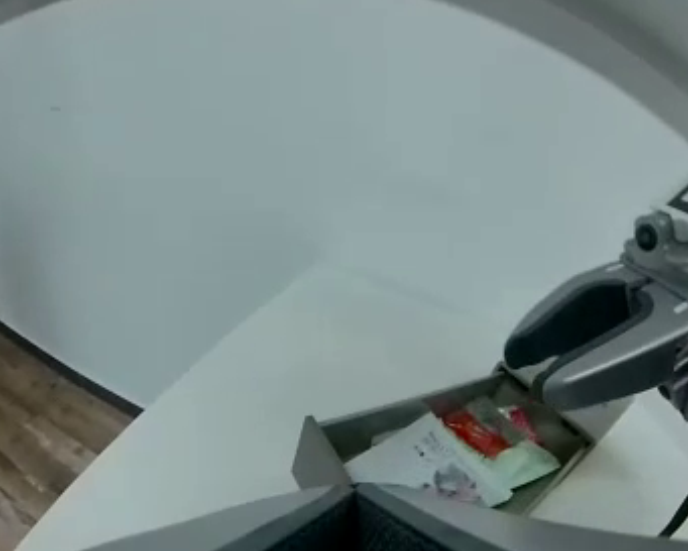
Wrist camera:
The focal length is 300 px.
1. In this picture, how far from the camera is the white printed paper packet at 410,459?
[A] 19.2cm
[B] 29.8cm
[A]
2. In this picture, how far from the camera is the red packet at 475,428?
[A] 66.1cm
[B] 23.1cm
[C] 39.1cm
[B]
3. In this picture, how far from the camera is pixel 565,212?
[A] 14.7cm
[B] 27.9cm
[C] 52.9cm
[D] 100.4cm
[C]
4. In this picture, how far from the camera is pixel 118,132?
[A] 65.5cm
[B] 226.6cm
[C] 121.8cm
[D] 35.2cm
[A]
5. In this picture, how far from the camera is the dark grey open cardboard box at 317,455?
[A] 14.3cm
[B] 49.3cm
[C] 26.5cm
[A]
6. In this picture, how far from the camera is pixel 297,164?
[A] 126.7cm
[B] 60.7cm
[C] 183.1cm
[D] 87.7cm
[B]
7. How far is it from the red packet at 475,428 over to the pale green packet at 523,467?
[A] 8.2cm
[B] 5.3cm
[B]
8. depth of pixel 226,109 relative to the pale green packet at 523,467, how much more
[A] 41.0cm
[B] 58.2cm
[A]
